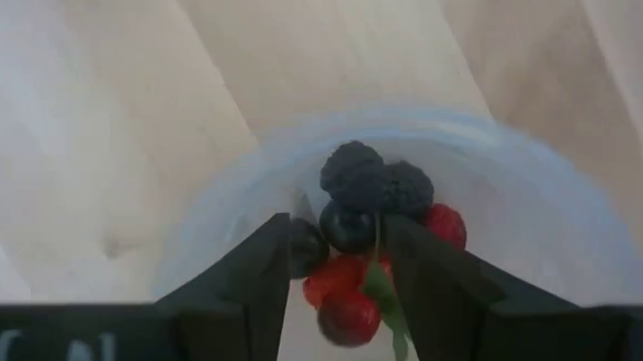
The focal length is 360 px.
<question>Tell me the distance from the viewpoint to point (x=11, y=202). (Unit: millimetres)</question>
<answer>About 168 mm.</answer>
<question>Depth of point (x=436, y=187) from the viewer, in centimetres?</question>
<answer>That's 15.6 cm.</answer>
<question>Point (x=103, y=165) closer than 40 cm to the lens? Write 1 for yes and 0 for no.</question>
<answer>1</answer>
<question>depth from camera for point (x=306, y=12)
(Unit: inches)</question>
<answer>5.8 in from the camera.</answer>
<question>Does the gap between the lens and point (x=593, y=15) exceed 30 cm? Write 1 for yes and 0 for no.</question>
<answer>0</answer>
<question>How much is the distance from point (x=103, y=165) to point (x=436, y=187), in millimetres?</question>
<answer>It's about 153 mm.</answer>
